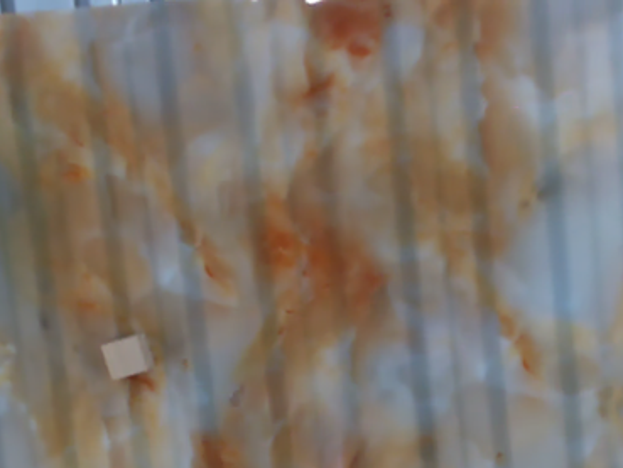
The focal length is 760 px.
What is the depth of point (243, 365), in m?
0.424
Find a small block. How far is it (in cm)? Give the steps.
Location: (129, 357)
Endpoints: (106, 364), (150, 350)
Size in the image = sqrt((150 - 106)**2 + (364 - 350)**2) = 46 px
Physical size ~ 2.4 cm
Depth = focal length * physical size / size in the image = 760 * 2.4 / 46 = 39.7 cm
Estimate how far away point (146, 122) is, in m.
0.413
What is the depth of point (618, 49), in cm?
40.7
